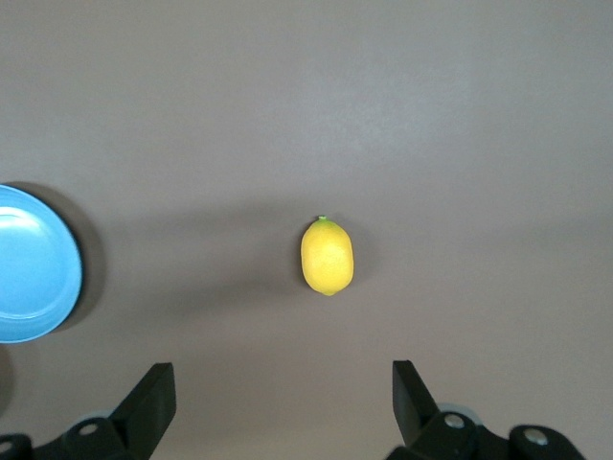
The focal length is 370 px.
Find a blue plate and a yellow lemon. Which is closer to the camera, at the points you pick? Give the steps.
Blue plate: pixel (30, 264), depth: about 46.3 cm
Yellow lemon: pixel (327, 256), depth: about 41.5 cm
Depths: 41.5 < 46.3
Closer to the camera: yellow lemon
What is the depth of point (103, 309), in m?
0.482
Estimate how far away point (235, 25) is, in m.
0.417
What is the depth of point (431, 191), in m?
0.452
